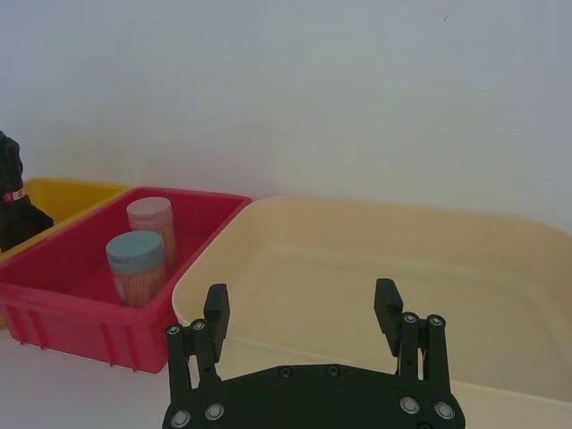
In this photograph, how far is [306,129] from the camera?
42.7 cm

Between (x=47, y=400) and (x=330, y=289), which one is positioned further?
(x=330, y=289)

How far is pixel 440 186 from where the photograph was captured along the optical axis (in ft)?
1.331

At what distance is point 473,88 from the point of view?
1.174 feet

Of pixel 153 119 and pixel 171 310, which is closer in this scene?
pixel 171 310

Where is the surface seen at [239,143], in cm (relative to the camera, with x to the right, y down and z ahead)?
(-6.2, -9.3, 45.8)

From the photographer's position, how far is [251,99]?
430 millimetres

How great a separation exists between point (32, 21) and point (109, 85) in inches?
5.06

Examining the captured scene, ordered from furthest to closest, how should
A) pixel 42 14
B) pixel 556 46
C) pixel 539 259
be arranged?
pixel 42 14 > pixel 539 259 > pixel 556 46

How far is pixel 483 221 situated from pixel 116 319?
0.377 m

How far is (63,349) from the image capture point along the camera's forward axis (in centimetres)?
31.7

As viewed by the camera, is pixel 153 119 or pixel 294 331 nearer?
pixel 294 331

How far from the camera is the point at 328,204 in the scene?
0.440 meters

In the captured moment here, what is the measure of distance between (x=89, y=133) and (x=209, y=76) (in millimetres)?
217

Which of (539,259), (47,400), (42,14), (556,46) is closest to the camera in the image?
(47,400)

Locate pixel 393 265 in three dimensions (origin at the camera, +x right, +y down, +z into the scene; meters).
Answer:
(0.130, 0.063, 0.432)

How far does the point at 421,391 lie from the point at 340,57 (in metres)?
0.360

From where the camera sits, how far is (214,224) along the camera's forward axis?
19.20 inches

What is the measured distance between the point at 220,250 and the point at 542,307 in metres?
0.324

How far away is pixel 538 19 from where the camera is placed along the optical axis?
32.1 cm

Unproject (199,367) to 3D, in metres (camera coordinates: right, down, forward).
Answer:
(-0.031, 0.055, 0.125)

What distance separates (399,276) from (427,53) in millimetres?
247

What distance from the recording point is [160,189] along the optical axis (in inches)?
19.49
